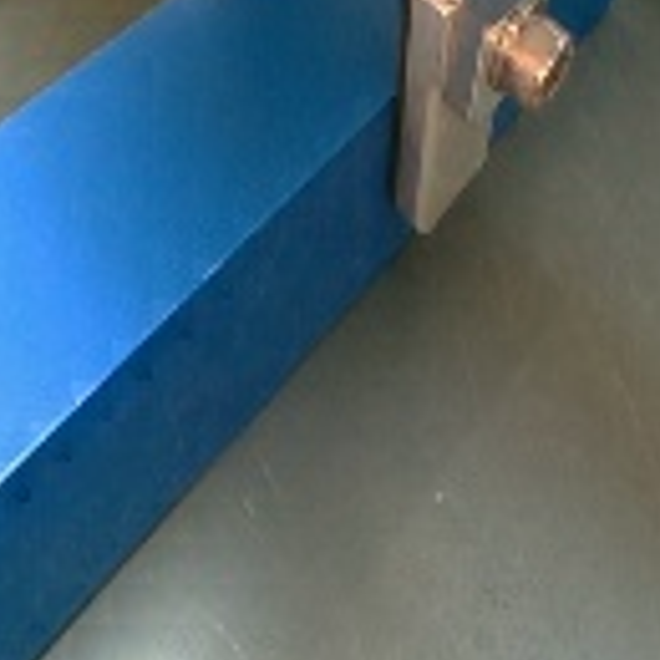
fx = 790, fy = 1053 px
Along the camera's viewing axis, the point at (33, 515) is 9.5 centimeters out.
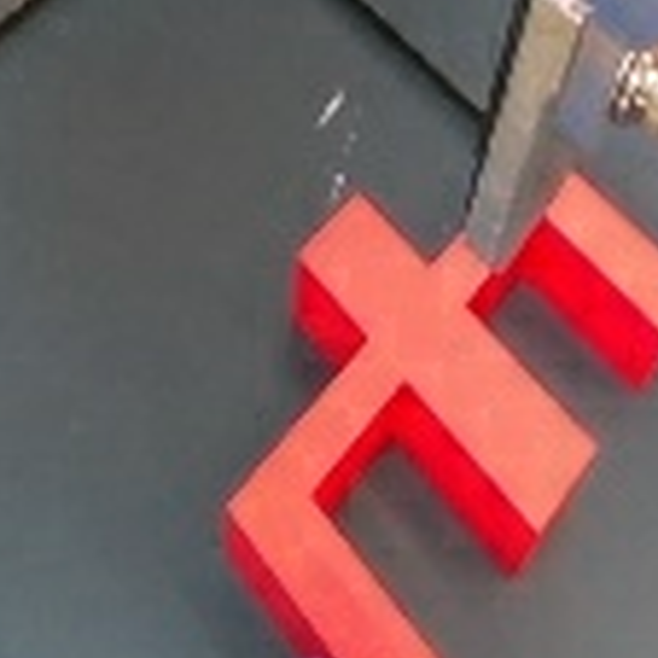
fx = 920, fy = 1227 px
Along the camera's viewing axis, the point at (416, 329) is 30.1 centimeters out.
